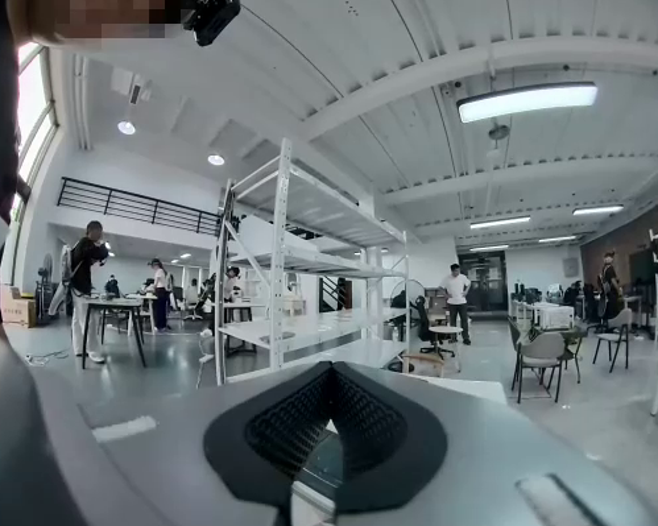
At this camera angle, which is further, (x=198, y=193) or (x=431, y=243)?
(x=198, y=193)

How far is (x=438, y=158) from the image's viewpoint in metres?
2.18

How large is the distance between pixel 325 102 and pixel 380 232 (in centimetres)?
134.1

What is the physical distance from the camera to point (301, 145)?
1.78m

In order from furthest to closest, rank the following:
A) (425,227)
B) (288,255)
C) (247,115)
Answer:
(425,227) → (247,115) → (288,255)

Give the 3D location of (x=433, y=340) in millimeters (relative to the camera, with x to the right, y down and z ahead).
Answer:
(1762, 1326, 2994)

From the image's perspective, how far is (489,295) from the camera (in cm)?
424.9

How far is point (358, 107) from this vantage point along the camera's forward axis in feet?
4.47

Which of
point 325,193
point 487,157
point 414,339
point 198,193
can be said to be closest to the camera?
point 325,193

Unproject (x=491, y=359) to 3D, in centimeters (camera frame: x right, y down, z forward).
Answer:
(254.1, 152.1, 239.0)

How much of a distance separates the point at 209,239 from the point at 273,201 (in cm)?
598.9

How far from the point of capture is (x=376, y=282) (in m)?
2.52

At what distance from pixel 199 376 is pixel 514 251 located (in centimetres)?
659.9

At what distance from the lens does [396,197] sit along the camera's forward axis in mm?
3106

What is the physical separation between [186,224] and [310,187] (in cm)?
627.1

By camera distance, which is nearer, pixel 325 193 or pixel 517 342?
pixel 325 193

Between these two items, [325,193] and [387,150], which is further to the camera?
[387,150]

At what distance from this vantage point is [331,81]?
1.29 m

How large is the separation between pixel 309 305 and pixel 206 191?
516.7cm

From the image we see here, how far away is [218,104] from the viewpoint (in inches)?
47.53

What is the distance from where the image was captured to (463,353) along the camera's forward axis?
282.4 centimetres

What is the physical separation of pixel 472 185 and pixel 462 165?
1.204 feet

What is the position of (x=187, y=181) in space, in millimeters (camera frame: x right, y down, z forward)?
(-4498, -2596, 5381)
